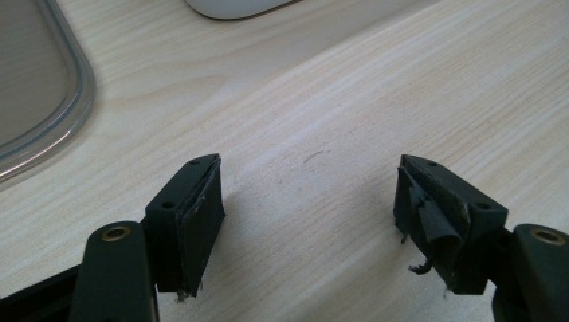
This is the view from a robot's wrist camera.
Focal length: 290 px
Input: Between the spot at pixel x=58, y=137 and the spot at pixel x=150, y=82, which is further from where the shot was taken? Reply in plain English.
Output: The spot at pixel x=150, y=82 is deeper.
Input: Between the spot at pixel x=160, y=40 and the spot at pixel x=263, y=110, which is further from where the shot was taken? Reply in plain English.
Output: The spot at pixel x=160, y=40 is deeper.
Input: Between the spot at pixel x=485, y=185 and the spot at pixel x=414, y=183, which is further from where the shot was taken? Reply in plain English.
Output: The spot at pixel x=485, y=185 is deeper.
Input: Looking at this photo, what's the depth of the spot at pixel x=117, y=79, in centimeters? Reply in plain English.
Output: 14.0 cm from the camera.
Input: Now find how far the spot at pixel x=263, y=110 is from the spot at pixel x=414, y=183. Use centimeters. Reply in plain English.
Output: roughly 7.4 cm
Input: Estimate the real-world distance between the spot at pixel x=117, y=79 and the spot at pixel x=485, y=185. Use centimeters. Reply in plain English.
Output: Just about 16.8 cm.
Input: how far away is the spot at pixel x=58, y=137 from the spot at pixel x=150, y=82
Use centimeters. Reply in plain English.
Output: Roughly 4.5 cm in a straight line.
